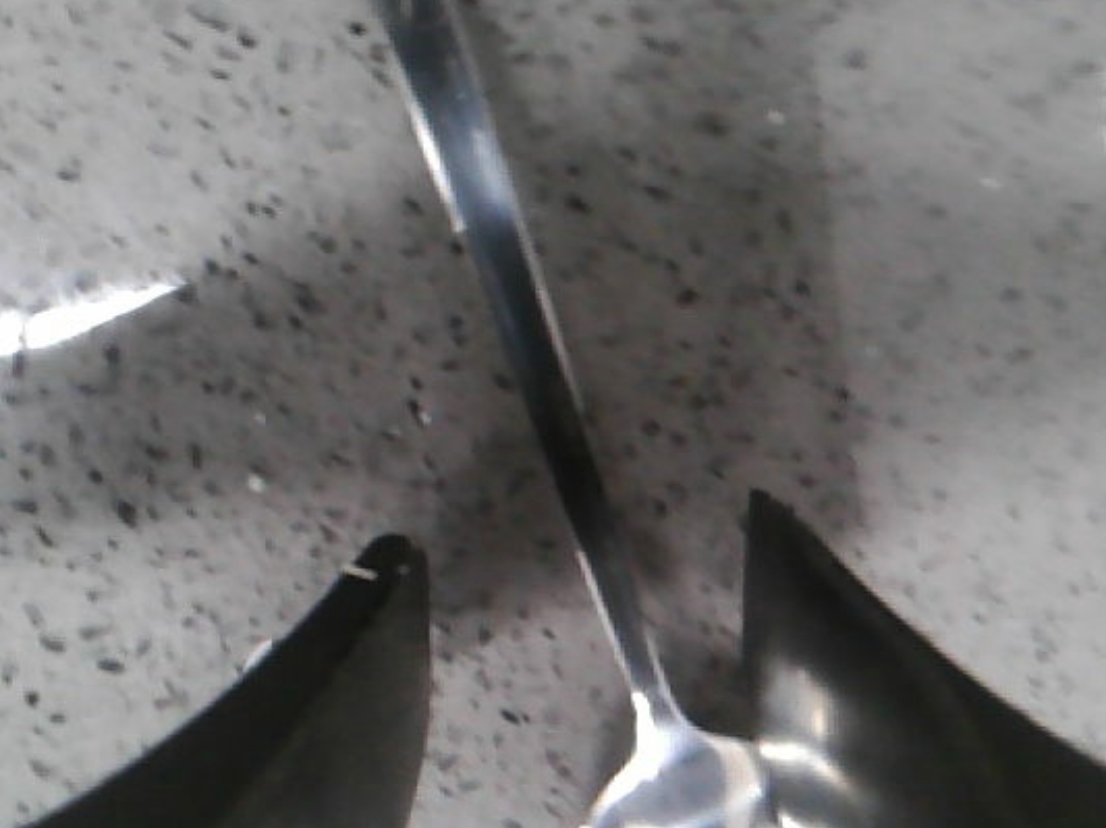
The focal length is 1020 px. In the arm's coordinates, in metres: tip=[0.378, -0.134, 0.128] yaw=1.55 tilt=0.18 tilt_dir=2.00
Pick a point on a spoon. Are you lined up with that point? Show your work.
Spoon: pixel (694, 787)
Spot straight below the gripper: (575, 534)
Error right in the picture ~ 0.015 m
Error up in the picture ~ -0.039 m
Picture right, in the arm's axes = (cos(yaw), sin(yaw)) = (cos(1.55), sin(1.55)) = (0.021, 1.000)
Picture up, in the arm's axes = (-sin(yaw), cos(yaw)) = (-1.000, 0.021)
Move = error right * picture right + error up * picture up = 0.015 * (0.021, 1.000) + (-0.039) * (-1.000, 0.021) = (0.039, 0.014) m
Goal = tip + move = (0.378, -0.134) + (0.039, 0.014) = (0.417, -0.120) m
Length of the move = sqrt(0.039**2 + 0.014**2) = 0.041 m
Lined up (within 0.02 m)? 0.041 >= 0.02, so no
